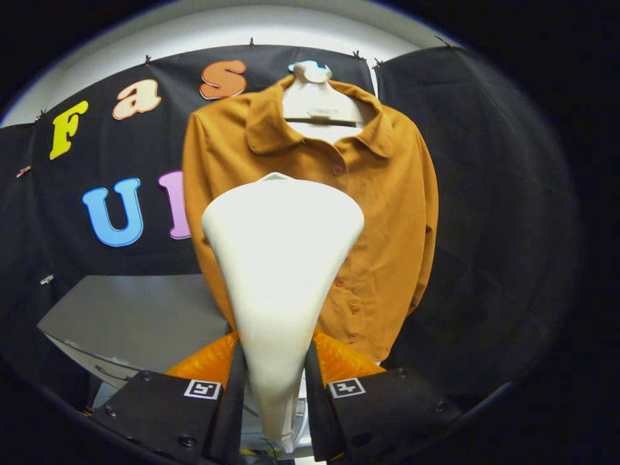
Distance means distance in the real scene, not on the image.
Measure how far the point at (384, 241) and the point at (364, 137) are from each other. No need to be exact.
~19 centimetres.
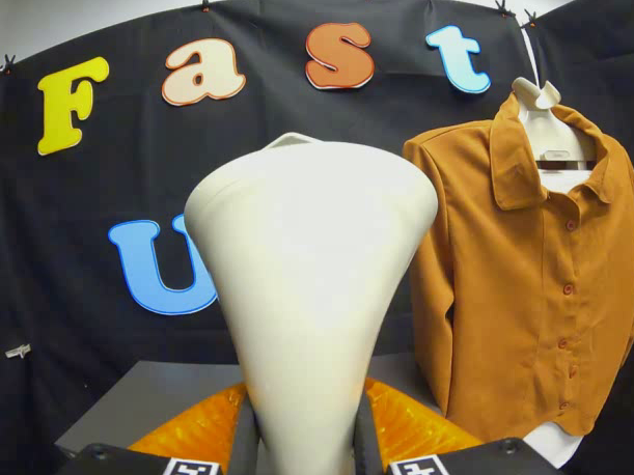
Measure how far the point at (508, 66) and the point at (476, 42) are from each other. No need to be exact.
~15 centimetres.
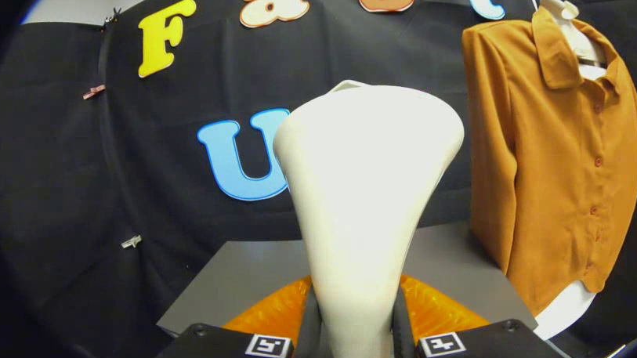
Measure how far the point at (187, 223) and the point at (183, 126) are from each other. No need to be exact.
~43 centimetres.
